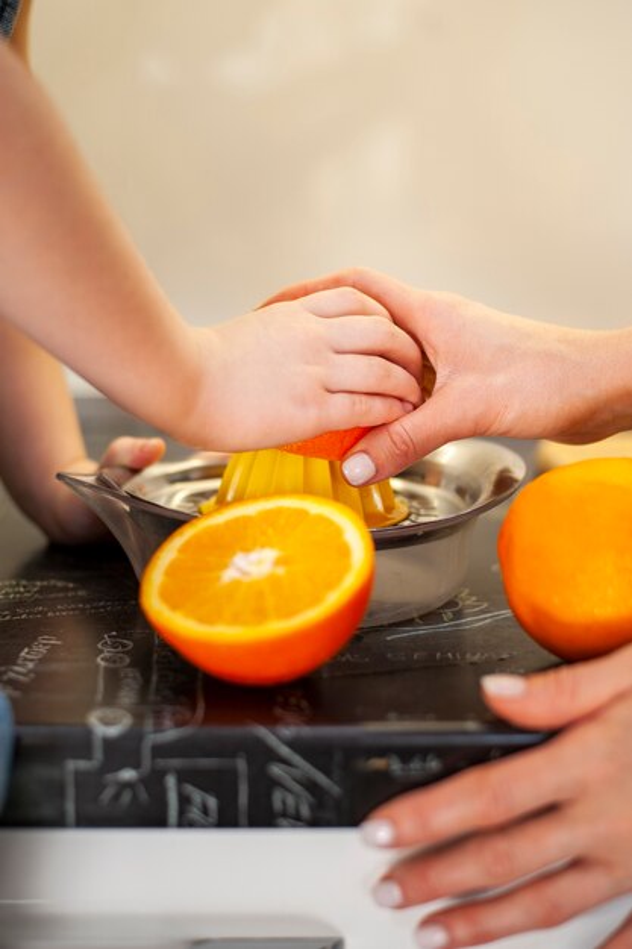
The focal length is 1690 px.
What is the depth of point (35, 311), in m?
0.533
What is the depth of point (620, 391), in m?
0.661
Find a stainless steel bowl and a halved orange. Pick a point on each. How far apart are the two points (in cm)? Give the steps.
Stainless steel bowl: at (399, 548), depth ~ 58.7 cm
Halved orange: at (261, 585), depth ~ 52.7 cm
Gap in the image plane ~ 4.7 cm
Depth gap = 58.7 - 52.7 = 6.0 cm
Distance = sqrt(gap in the image plane**2 + depth gap**2) = sqrt(4.7**2 + 6.0**2) = 7.6 cm
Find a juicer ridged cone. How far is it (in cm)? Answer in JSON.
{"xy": [305, 482], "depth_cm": 65.5}
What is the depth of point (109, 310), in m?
0.539
